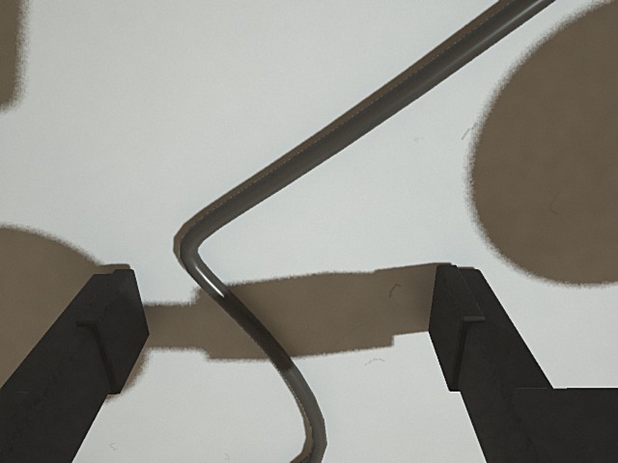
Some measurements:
**From this vantage point, how far off is the point at [268, 402]? [centimetres] A rough figure will do.**
Approximately 16 centimeters

**From this vantage point, how far off is the point at [136, 255]? [centimetres] A rough figure will do.**
Approximately 13 centimeters

**From this vantage point, how far off is the point at [463, 379]? [centimetres] A rough figure will do.**
Approximately 11 centimeters

**From this vantage point, how far off is the point at [387, 227]? [centimetres] A rough figure will do.**
Approximately 13 centimeters

**From this vantage point, how far off is the point at [411, 439]? [centimetres] A rough figure will do.**
Approximately 17 centimeters

**From this vantage point, how far off is the point at [334, 288]? [centimetres] A rough figure will do.**
Approximately 14 centimeters

**Give an estimate of the distance between the point at [411, 439] and the point at [387, 227]. [centimetres] A rough figure will do.**
Approximately 9 centimeters

**what is distance between the point at [136, 255] and the point at [268, 402]
[centimetres] A rough figure will do.**
Approximately 7 centimeters

